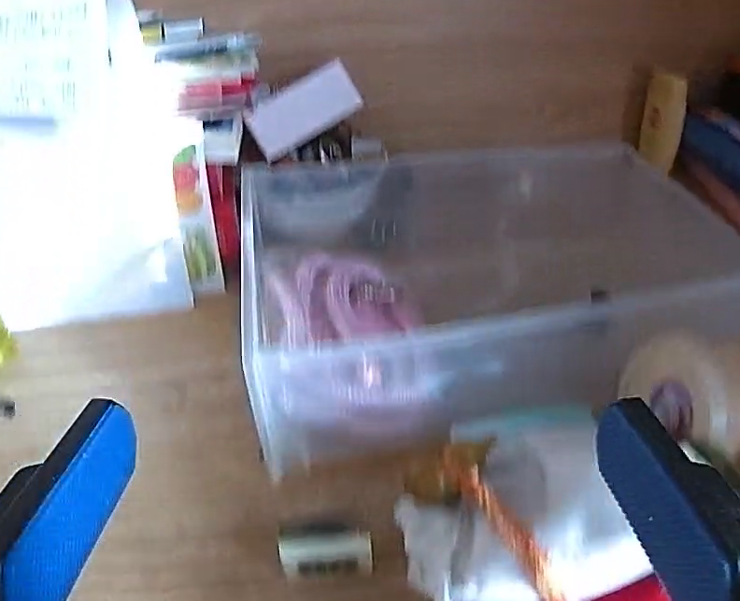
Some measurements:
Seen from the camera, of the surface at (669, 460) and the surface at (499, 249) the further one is the surface at (499, 249).
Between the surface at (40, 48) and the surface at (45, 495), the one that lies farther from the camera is the surface at (40, 48).
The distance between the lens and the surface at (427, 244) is 40 cm.
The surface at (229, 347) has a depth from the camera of 32 cm.
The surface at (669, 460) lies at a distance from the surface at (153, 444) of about 24 cm.
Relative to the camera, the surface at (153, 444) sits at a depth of 27 cm.
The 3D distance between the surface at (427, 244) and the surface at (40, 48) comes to 28 cm.
